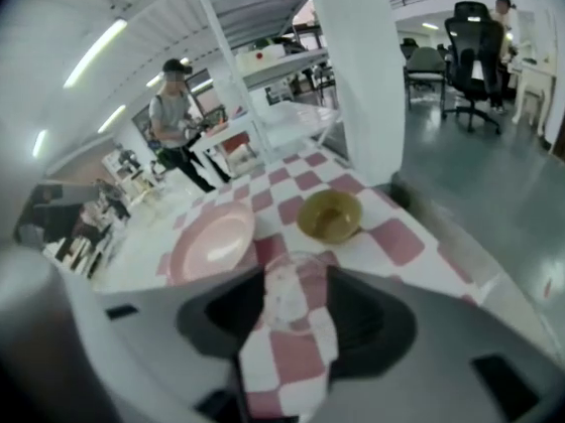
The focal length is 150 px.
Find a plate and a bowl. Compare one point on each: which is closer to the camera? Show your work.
Plate: pixel (211, 247), depth: about 33.6 cm
Bowl: pixel (330, 215), depth: about 30.0 cm
Depths: 30.0 < 33.6
Closer to the camera: bowl
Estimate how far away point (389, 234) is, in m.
0.23
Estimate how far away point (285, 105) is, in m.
1.91
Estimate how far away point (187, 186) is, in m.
2.74
